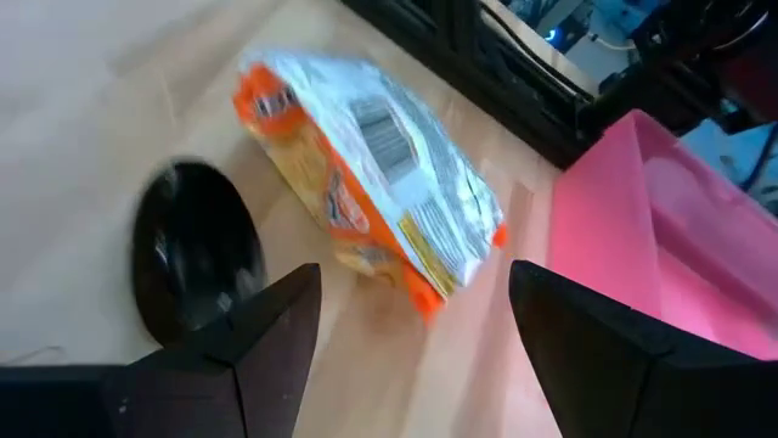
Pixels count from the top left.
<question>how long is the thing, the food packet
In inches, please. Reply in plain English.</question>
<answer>Estimated 3.9 in.</answer>
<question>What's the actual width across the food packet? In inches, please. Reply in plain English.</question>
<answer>Somewhere near 2.6 in.</answer>
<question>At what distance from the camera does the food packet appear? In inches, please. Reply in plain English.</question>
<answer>I'd say 5.0 in.</answer>
